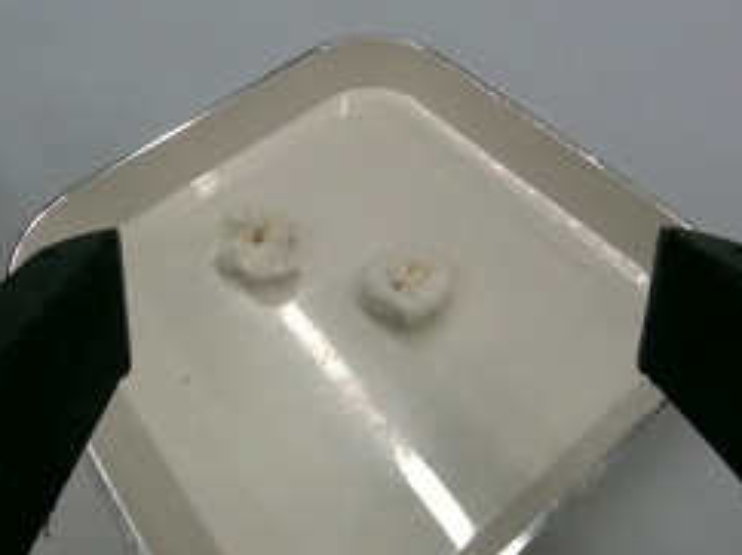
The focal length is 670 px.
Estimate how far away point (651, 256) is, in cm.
17.8
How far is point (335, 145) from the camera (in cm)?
22.3
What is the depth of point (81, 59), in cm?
27.1
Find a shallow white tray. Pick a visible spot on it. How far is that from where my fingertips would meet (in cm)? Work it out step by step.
Where the fingertips would meet: at (376, 256), depth ≈ 11.2 cm
Shallow white tray: at (332, 449), depth ≈ 16.0 cm
Forward = object depth − fingertip depth = 16.0 − 11.2 = 4.8 cm
Right of the fingertips ≈ -0.7 cm
Down from the fingertips ≈ 4.9 cm
Straight-line distance = √(forward² + right² + down²) = √(4.8² + (-0.7)² + 4.9²) = 6.9 cm
